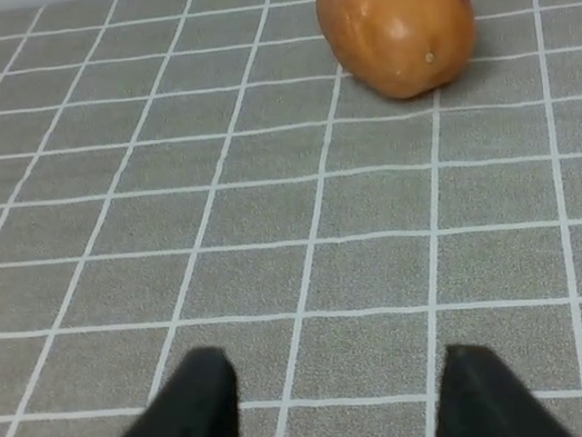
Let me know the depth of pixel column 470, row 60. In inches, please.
17.5
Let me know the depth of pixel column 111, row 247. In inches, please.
15.8
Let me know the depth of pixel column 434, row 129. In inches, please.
16.3
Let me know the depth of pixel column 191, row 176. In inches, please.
16.8
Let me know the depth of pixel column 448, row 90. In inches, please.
17.0
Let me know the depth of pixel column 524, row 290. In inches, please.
13.2
